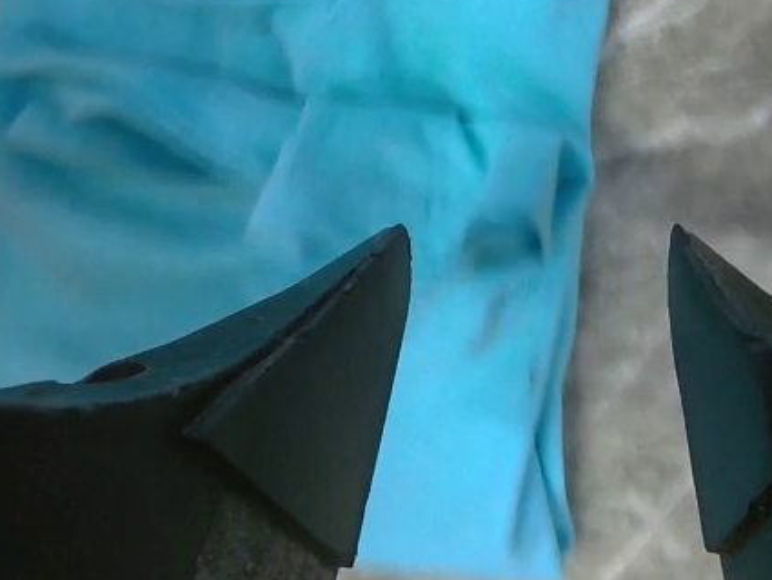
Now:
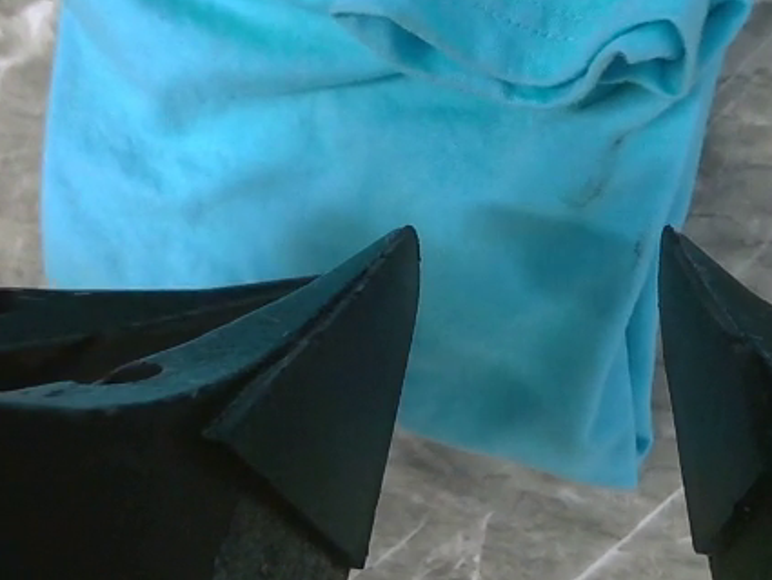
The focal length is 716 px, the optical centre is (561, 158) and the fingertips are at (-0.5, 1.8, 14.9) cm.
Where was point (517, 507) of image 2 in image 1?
out of view
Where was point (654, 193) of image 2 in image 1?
[540, 329]
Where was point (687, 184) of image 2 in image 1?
[569, 315]
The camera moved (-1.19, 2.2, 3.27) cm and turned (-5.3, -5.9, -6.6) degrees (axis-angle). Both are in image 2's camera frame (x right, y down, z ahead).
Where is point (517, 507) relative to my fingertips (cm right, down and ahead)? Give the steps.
Match in image 1: out of view, so can't triangulate
Estimated depth ~ 24.1 cm
Right of the camera = (x - centre x) * depth / focal length = (517 - 561) * 24.1 / 716 = -1.5 cm
Down from the camera = (y - centre y) * depth / focal length = (507 - 158) * 24.1 / 716 = 11.7 cm
Offset = (right, down, depth) - fingertips = (-1.5, 11.7, 24.1) - (-0.5, 1.8, 14.9) = (-1.0, 9.9, 9.2) cm
Between the fingers? no
